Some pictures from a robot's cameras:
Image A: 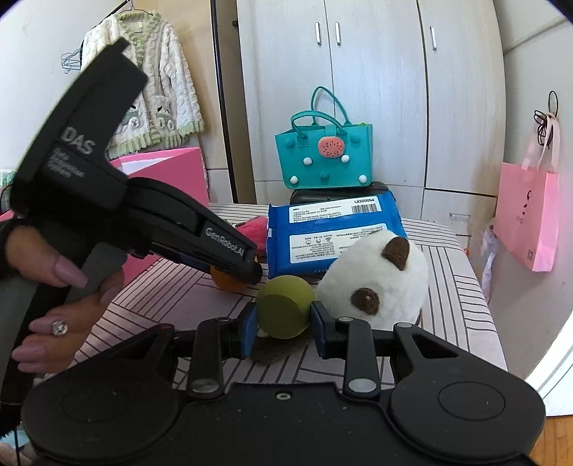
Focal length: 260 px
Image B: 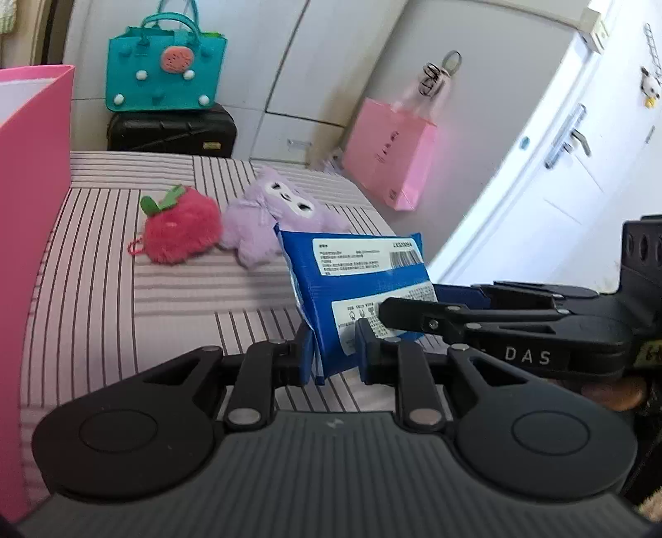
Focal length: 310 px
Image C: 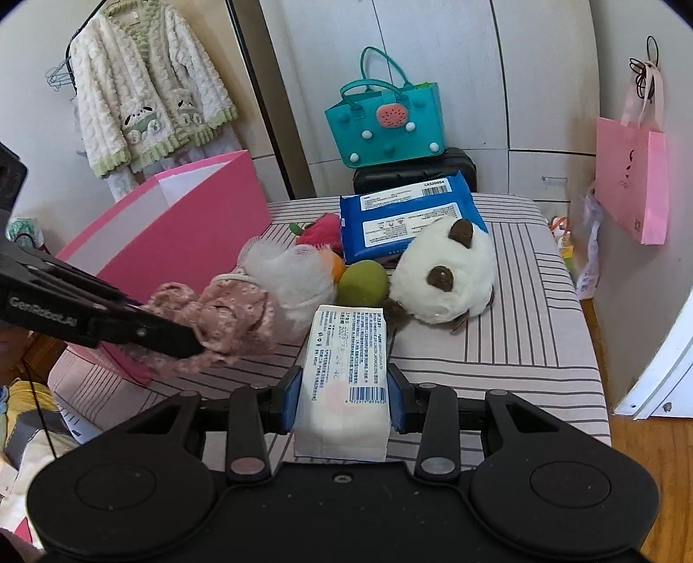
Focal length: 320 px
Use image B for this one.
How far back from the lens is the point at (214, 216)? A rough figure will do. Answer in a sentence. The point at (214, 216) has a depth from the camera of 21 centimeters.
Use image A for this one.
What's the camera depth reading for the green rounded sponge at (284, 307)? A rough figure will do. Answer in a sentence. The green rounded sponge at (284, 307) has a depth from the camera of 14 centimeters.
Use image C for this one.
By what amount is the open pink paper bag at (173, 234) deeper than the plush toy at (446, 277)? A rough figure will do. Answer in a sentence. The additional distance from the camera to the open pink paper bag at (173, 234), beyond the plush toy at (446, 277), is 8 centimeters.
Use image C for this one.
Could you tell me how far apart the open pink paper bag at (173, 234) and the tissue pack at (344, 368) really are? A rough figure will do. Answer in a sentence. Going straight from the open pink paper bag at (173, 234) to the tissue pack at (344, 368) covers 23 centimeters.
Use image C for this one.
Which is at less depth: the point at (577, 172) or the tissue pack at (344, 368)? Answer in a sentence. Between the point at (577, 172) and the tissue pack at (344, 368), the lens is nearest to the tissue pack at (344, 368).
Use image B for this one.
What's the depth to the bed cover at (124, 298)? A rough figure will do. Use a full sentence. The distance between the camera and the bed cover at (124, 298) comes out to 16 centimeters.
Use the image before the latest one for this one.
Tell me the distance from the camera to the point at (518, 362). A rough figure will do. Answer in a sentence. The point at (518, 362) appears at a camera distance of 11 centimeters.
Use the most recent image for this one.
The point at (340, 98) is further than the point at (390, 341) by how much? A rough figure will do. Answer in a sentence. Along the optical axis, the point at (340, 98) is offset behind the point at (390, 341) by 66 centimeters.
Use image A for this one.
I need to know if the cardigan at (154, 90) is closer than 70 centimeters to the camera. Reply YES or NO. NO
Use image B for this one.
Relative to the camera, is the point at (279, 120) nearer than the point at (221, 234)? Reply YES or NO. NO
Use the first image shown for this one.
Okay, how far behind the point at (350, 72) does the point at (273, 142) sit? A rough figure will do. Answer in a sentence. The additional distance from the camera to the point at (273, 142), beyond the point at (350, 72), is 22 centimeters.
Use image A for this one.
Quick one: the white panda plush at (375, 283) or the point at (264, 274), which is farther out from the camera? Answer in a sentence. As for the point at (264, 274) and the white panda plush at (375, 283), the farther away is the point at (264, 274).
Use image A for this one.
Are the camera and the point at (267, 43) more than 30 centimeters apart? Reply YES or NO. YES
